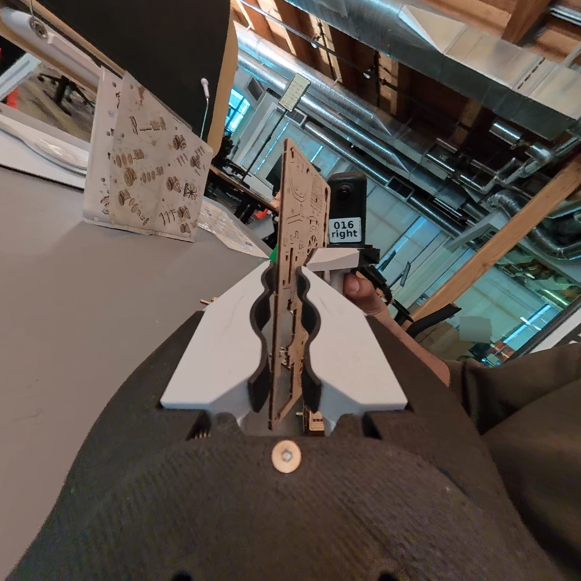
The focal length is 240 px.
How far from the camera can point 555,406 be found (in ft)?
0.84

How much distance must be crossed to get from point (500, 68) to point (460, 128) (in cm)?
171.4

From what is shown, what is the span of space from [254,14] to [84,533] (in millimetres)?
7280

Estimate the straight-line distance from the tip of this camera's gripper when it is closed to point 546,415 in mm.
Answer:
322

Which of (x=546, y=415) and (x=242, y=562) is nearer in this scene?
(x=242, y=562)

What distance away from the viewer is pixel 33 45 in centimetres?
22.4

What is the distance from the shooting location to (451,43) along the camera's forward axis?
203.8 centimetres

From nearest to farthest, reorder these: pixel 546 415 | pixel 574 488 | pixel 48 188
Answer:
pixel 574 488
pixel 546 415
pixel 48 188

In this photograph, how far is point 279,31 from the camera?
481.5cm

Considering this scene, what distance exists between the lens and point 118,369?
0.17m

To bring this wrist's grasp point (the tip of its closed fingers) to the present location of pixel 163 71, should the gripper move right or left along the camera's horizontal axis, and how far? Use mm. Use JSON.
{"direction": "left", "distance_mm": 168}

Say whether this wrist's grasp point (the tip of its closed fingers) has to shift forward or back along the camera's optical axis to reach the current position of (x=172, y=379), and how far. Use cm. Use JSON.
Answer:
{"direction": "back", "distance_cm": 8.3}

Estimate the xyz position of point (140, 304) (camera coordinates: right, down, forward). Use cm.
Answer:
(-14.5, 1.4, 23.5)

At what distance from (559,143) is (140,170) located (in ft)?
11.99

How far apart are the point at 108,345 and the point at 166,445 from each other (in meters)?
0.16

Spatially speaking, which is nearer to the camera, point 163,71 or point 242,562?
point 242,562

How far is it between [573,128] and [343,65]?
12.413 ft

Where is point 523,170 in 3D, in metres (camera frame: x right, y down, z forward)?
(2.434, -1.252, 2.551)

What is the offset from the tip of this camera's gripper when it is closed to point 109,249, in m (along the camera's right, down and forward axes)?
(-0.201, -0.031, 0.118)

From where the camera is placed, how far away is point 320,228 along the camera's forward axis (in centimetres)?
18.8

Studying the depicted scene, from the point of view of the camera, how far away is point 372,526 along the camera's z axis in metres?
0.04

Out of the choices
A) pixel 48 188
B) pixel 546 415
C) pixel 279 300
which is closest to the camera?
pixel 279 300

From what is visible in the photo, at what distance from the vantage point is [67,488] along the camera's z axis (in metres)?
0.05

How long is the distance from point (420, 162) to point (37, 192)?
5.35 m

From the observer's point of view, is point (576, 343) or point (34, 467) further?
point (576, 343)

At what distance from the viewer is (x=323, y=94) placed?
4.75 m

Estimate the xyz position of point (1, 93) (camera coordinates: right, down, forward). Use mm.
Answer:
(-329, -224, 277)
